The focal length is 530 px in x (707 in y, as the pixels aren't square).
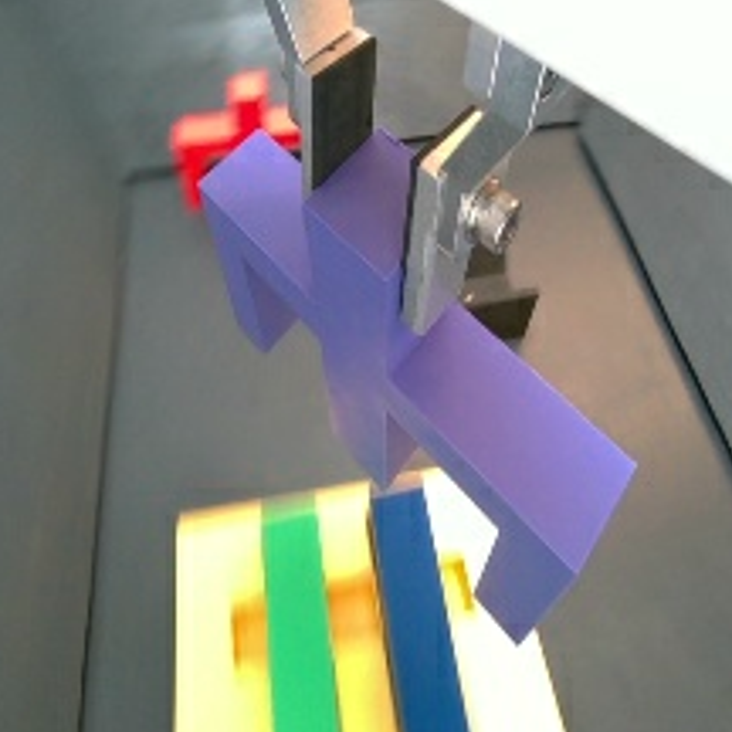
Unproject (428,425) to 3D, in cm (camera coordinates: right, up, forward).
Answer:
(1.9, -1.4, 16.7)

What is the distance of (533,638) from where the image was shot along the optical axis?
1.135 feet

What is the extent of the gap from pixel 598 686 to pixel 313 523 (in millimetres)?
225

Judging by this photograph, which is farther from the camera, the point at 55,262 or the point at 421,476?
the point at 55,262

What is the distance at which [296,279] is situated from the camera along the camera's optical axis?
7.44 inches

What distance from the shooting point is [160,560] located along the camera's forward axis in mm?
411

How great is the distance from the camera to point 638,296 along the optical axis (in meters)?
0.55

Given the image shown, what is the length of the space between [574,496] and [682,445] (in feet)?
1.27

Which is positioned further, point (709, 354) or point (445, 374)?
point (709, 354)

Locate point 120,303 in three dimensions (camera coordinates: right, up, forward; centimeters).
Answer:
(-24.6, 4.7, 52.1)

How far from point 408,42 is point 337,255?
533 mm

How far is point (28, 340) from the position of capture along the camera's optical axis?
0.42m

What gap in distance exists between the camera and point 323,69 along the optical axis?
13.6cm

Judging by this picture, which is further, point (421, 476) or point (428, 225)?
point (421, 476)

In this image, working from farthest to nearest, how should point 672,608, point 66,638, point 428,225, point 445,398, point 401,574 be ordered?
point 672,608 > point 66,638 > point 401,574 > point 445,398 > point 428,225

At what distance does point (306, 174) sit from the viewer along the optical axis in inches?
6.08

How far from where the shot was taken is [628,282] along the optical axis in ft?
1.82

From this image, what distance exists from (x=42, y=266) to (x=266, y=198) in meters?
0.35

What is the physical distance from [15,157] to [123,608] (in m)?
0.32

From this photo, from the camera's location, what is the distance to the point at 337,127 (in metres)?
0.15

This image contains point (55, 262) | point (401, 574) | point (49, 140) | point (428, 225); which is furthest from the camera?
point (49, 140)

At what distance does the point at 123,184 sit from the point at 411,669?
1.644 ft

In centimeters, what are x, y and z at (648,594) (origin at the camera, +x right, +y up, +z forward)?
(21.8, -13.2, 41.5)
